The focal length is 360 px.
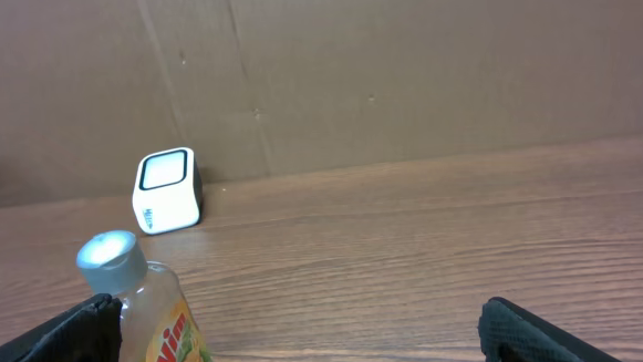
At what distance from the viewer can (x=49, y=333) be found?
0.068 m

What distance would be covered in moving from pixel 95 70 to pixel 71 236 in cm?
28.3

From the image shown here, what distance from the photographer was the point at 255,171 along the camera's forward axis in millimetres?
654

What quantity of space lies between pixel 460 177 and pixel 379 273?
0.781ft

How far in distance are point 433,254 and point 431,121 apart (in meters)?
0.267

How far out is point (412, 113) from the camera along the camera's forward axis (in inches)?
22.94

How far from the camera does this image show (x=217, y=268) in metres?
0.426

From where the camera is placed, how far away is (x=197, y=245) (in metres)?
0.480

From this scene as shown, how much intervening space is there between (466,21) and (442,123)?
0.497 ft

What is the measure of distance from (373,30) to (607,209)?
1.229 feet

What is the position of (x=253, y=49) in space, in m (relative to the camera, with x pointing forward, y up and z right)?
(0.561, 0.207, -0.106)

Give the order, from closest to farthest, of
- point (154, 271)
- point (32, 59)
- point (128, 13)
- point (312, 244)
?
point (154, 271), point (312, 244), point (128, 13), point (32, 59)

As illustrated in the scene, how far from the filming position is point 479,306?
0.319m

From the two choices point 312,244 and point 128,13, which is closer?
point 312,244

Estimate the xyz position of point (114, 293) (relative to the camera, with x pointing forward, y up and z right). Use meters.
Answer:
(0.191, -0.062, -0.113)

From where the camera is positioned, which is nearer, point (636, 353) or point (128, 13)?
point (636, 353)

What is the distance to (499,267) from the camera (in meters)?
0.358

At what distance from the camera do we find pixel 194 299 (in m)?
0.383

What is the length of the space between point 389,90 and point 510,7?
0.196m

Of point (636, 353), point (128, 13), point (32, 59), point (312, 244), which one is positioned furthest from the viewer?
point (32, 59)

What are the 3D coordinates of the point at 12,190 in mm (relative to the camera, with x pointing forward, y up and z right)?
(737, -21, -660)

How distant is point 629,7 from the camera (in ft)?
1.615
